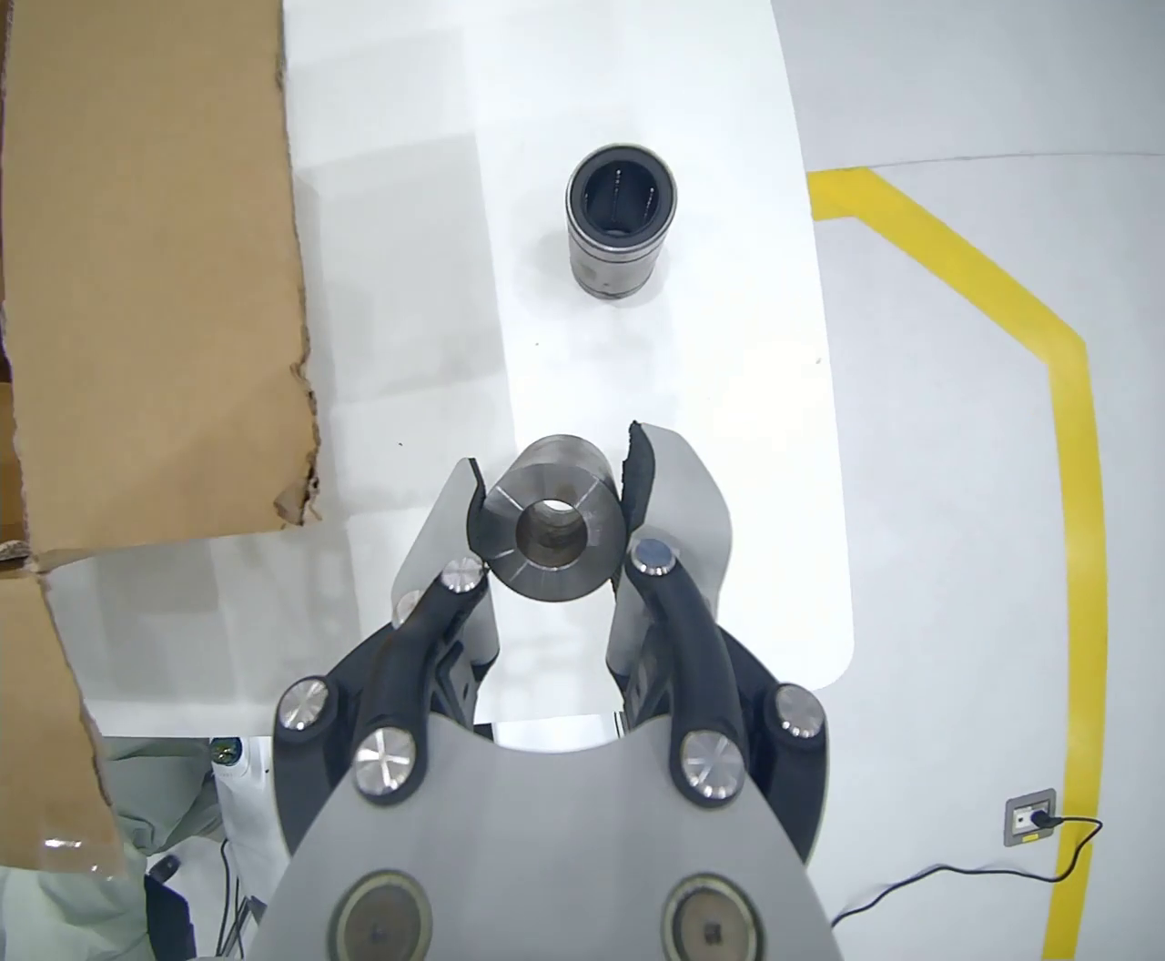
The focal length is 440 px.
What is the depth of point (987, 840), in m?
0.810
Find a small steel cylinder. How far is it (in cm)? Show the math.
Position in the image: (621, 195)
Edges: (567, 221), (671, 221)
Apparent size = 671 - 567 = 104 px
Real size ≈ 4.8 cm
Distance from the camera = focal length · real size / apparent size = 440 · 4.8 / 104 = 20.3 cm
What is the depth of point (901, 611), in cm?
82.4
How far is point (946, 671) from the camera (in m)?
0.819
